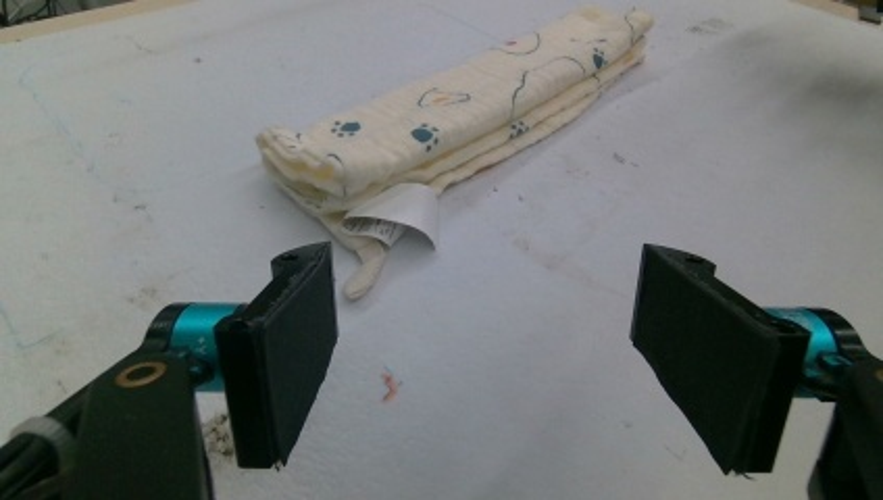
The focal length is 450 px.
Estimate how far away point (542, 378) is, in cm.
17.4
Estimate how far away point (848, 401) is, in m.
0.062
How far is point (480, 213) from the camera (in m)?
0.230
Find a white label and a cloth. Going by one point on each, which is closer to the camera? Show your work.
White label: at (402, 219), depth ≈ 20.1 cm
Cloth: at (459, 115), depth ≈ 23.3 cm
Compare the depths: 20.1 < 23.3
Closer: white label
